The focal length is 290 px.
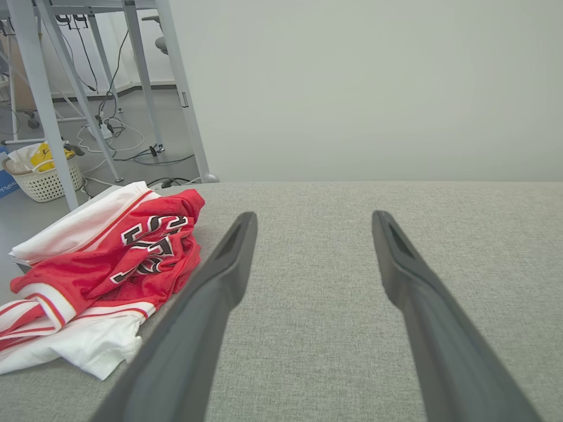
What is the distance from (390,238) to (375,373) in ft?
0.566

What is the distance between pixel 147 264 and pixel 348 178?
52.8 cm

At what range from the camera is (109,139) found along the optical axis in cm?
183.2

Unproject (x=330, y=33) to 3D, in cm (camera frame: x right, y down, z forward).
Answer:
(9.4, -34.2, 52.7)

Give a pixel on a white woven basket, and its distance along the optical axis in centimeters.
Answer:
[37,184], 119.4 centimeters

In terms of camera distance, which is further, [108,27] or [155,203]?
[108,27]

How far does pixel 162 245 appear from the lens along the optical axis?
284 mm

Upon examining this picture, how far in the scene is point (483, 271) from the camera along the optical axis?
27.0 cm

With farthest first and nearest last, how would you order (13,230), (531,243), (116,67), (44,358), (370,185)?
(116,67) → (13,230) → (370,185) → (531,243) → (44,358)

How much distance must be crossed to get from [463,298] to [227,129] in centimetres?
60.0

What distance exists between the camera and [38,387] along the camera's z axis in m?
0.236

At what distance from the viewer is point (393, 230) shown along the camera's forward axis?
89 mm

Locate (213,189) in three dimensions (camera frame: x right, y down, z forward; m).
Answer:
(-0.112, -0.037, 0.484)

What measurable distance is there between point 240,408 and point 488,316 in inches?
8.42

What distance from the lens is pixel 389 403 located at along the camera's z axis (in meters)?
0.195

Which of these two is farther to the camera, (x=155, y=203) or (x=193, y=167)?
(x=193, y=167)

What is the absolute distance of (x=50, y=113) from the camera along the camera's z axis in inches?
35.08

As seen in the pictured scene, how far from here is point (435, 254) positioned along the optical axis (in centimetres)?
29.5
